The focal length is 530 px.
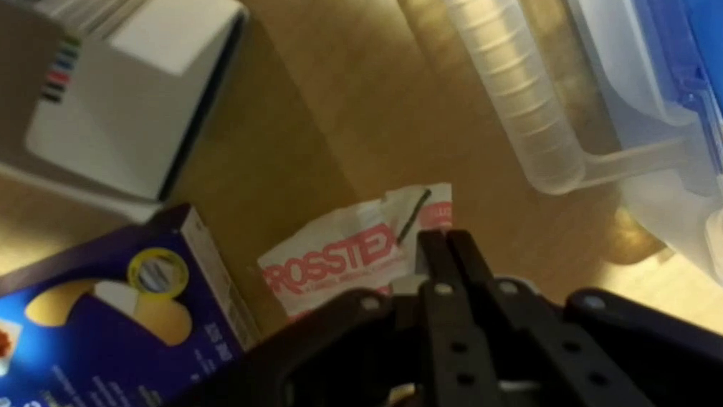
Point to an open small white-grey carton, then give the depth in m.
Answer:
(120, 106), 0.099 m

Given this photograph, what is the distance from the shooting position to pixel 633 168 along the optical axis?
0.181 m

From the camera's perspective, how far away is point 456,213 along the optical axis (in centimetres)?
22.1

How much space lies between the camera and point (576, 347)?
99mm

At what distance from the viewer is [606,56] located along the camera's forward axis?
0.585 feet

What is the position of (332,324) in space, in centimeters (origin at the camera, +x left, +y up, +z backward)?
(0.6, -2.6, -11.1)

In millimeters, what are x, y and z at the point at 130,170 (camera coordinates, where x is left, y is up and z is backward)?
(47, 7, -107)

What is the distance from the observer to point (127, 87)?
3.82 inches

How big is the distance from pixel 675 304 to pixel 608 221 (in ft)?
0.206

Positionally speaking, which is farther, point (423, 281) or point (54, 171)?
point (423, 281)

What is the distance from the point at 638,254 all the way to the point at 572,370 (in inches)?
6.96

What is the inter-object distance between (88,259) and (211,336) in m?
0.050

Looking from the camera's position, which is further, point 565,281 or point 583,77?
point 565,281

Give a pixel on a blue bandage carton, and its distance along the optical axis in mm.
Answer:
(91, 335), 179 mm

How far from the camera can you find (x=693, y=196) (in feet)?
0.599

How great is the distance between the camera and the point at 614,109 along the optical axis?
207 millimetres

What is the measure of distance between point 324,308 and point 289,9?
11.3 centimetres

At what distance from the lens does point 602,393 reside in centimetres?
8.6

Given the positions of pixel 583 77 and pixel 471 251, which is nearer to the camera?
pixel 471 251
